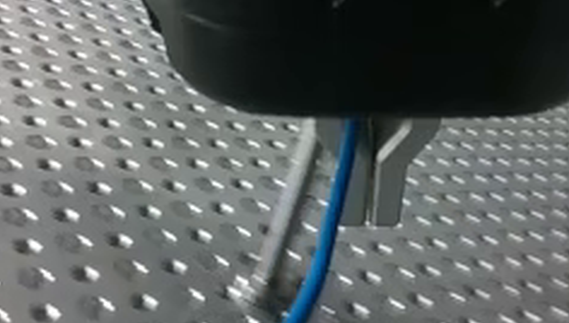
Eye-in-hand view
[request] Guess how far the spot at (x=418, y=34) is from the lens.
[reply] That's 8.3 centimetres.
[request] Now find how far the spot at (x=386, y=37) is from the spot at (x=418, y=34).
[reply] I get 0.4 centimetres.
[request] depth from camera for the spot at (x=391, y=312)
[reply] About 25.6 centimetres.
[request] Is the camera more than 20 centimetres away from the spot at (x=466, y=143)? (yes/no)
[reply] yes
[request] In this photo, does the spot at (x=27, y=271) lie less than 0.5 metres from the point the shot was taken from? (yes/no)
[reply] yes
